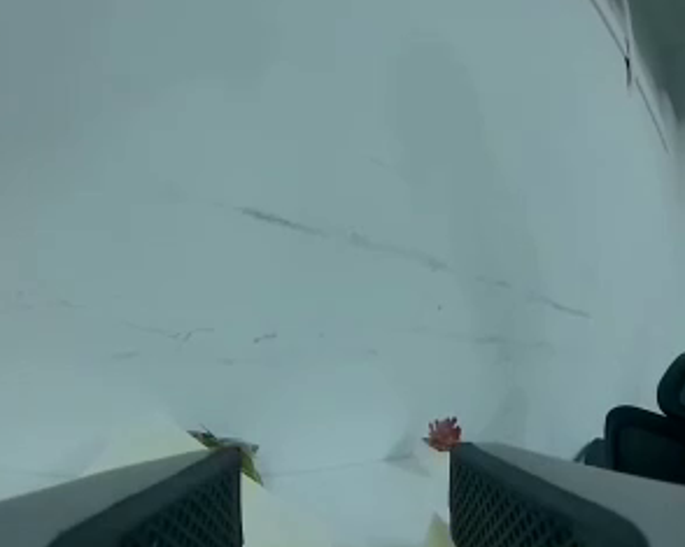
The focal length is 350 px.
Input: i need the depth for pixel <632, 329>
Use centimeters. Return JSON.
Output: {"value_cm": 118.8}
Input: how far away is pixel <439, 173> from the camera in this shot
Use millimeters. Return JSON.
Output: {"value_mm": 507}
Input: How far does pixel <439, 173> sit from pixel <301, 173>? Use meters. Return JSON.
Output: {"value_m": 0.228}
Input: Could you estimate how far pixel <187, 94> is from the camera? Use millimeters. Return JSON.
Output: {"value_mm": 313}
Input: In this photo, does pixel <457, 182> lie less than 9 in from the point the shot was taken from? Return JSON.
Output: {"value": false}
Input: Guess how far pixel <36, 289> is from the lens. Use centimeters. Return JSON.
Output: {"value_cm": 25.3}
